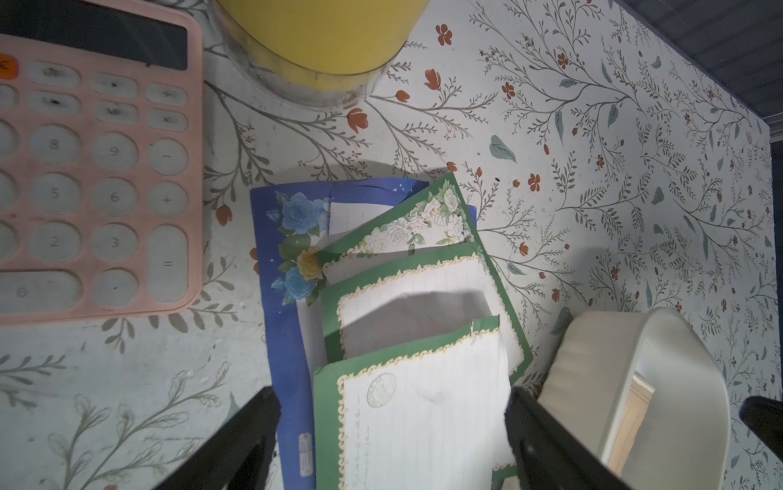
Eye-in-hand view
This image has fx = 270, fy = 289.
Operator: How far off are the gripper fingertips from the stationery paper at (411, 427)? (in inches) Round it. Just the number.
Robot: 4
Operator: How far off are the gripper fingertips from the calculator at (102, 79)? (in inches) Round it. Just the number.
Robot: 7
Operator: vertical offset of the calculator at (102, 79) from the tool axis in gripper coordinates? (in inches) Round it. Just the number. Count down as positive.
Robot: -4
